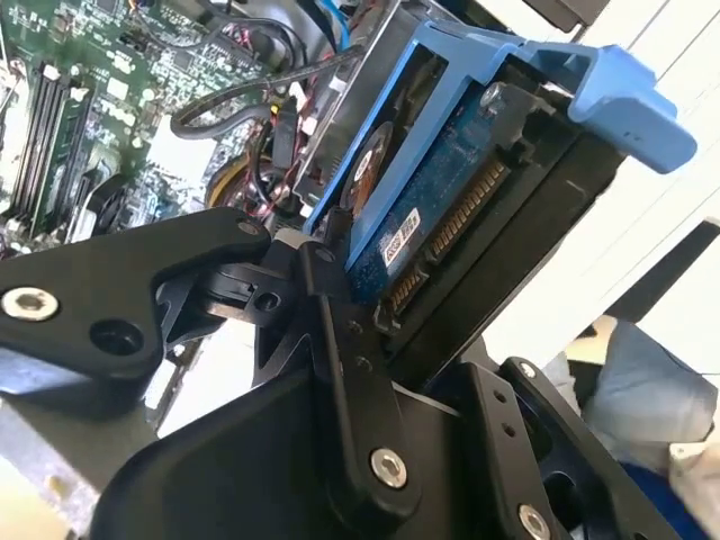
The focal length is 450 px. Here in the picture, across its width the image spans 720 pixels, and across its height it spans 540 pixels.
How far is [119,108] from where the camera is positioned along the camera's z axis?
0.353 metres

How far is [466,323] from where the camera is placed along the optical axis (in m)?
0.102

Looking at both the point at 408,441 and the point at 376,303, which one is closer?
the point at 408,441

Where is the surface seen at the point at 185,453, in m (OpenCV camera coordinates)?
(-0.024, 0.026, 0.061)

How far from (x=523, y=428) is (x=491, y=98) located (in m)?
0.072

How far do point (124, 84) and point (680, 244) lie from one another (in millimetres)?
622

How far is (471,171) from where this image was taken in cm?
9.8

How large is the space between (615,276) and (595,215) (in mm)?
79

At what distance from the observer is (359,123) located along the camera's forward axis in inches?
9.00

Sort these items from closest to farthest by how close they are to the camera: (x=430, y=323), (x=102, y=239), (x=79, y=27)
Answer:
1. (x=102, y=239)
2. (x=430, y=323)
3. (x=79, y=27)

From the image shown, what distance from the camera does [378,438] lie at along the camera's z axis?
2.76 inches

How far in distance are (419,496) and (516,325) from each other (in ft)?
1.471

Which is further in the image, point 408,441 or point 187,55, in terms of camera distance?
point 187,55

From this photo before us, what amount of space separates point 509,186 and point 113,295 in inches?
3.04

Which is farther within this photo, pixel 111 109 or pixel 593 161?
pixel 111 109

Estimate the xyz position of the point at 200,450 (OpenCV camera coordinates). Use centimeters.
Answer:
(-2.2, 2.6, 6.3)

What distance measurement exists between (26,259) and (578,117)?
9.7 cm

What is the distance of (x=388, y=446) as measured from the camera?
7.0cm

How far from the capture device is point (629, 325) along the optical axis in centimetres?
65.9

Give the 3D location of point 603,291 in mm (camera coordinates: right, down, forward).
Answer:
(255, 25, 460)

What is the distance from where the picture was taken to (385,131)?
15.9 centimetres

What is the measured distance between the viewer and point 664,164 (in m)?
0.082

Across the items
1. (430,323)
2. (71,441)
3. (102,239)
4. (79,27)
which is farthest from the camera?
(79,27)
